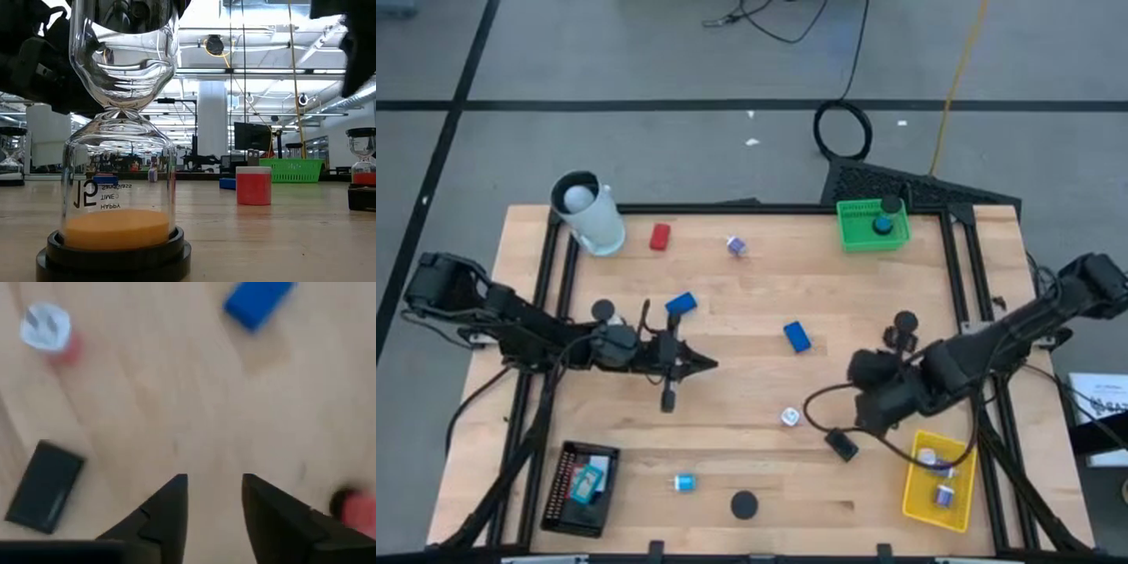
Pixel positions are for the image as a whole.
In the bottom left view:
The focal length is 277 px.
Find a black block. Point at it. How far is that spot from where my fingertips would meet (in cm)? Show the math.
Where the fingertips would meet: pixel (214, 483), depth ~ 10.9 cm
Black block: pixel (45, 487), depth ~ 19.9 cm
Ahead = object depth - fingertip depth = 19.9 - 10.9 = 9.0 cm
Right of the fingertips ~ -11.3 cm
Down from the fingertips ~ 1.8 cm
Total distance = sqrt(ahead**2 + right**2 + down**2) = sqrt(9.0**2 + (-11.3)**2 + 1.8**2) = 14.6 cm
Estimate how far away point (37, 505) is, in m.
0.20
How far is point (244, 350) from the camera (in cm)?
24.4
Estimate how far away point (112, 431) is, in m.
0.22
